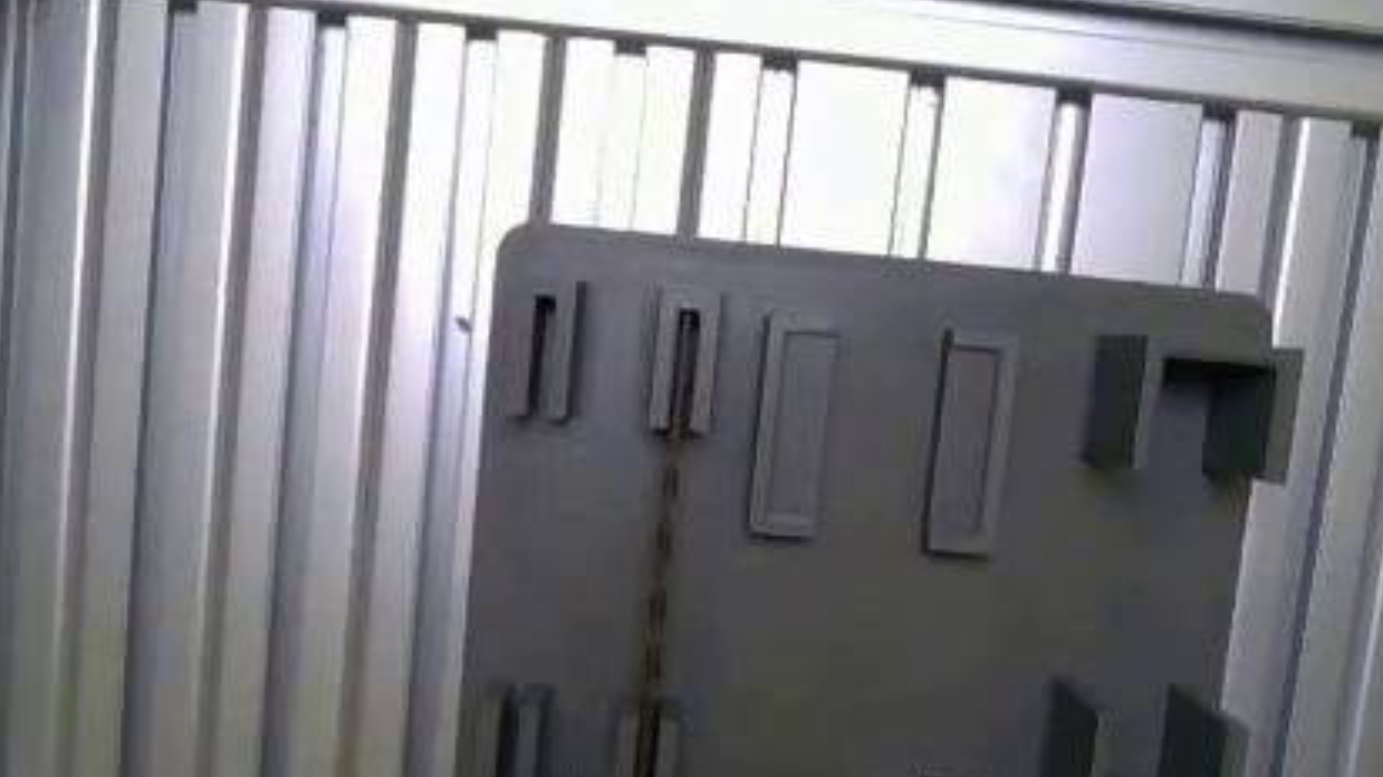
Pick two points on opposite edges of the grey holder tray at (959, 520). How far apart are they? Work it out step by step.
Real size ~ 20.5 cm
Opposite edges: (469, 608), (1219, 680)
Size in the image = sqrt((1219 - 469)**2 + (680 - 608)**2) = 753 px
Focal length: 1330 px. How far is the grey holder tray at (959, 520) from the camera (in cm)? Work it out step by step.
Depth = focal length * real size / size in the image = 1330 * 20.5 / 753 = 36.2 cm
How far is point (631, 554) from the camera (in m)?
0.35
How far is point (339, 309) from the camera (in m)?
0.36
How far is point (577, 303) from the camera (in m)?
0.33
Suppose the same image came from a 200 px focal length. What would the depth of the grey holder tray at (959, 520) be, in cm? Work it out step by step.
Depth = focal length * real size / size in the image = 200 * 20.5 / 753 = 5.4 cm
